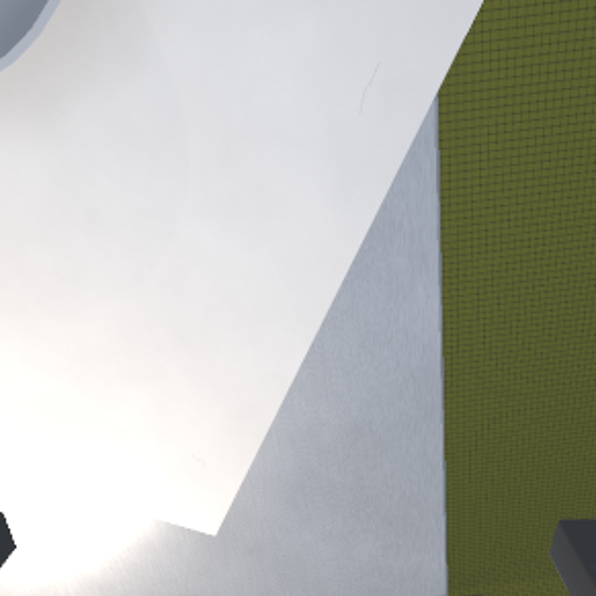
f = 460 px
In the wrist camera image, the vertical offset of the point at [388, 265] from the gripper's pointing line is 11 millimeters up.
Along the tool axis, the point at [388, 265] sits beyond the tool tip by 167 millimeters.
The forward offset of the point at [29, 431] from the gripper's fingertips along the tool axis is 156 millimeters.
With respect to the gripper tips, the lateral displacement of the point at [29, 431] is 172 millimeters to the left.
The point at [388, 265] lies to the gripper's right.
